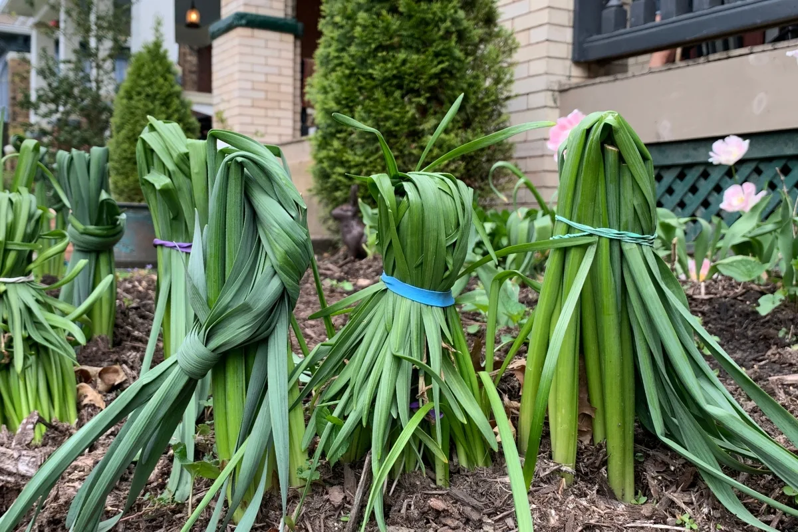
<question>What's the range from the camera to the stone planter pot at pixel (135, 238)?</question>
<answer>131 in.</answer>
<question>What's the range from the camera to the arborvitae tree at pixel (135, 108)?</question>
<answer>187 in.</answer>
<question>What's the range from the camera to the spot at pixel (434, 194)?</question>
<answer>68 in.</answer>
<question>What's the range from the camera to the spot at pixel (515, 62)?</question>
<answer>141 in.</answer>
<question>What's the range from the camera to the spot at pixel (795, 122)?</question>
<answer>114 in.</answer>
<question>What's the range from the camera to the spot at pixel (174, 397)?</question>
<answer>67 in.</answer>
